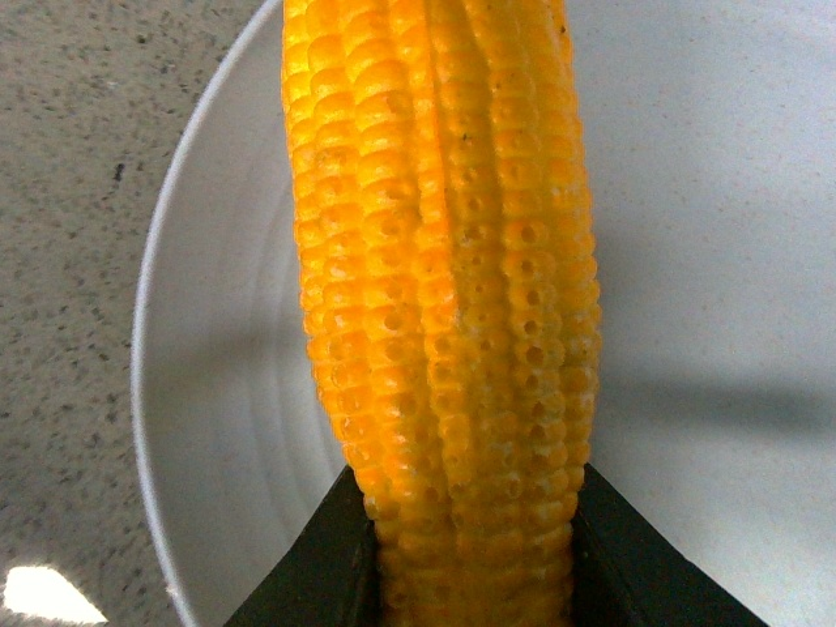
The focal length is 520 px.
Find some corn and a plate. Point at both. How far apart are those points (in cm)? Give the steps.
Corn: pixel (446, 242), depth ≈ 6.7 cm
Plate: pixel (709, 97), depth ≈ 11.4 cm
Offset in the image plane ≈ 7.2 cm
Depth offset = 11.4 - 6.7 = 4.7 cm
Distance = √(offset in the image plane² + depth offset²) = √(7.2² + 4.7²) = 8.6 cm
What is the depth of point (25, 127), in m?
0.154
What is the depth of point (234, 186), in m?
0.110
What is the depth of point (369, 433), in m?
0.071
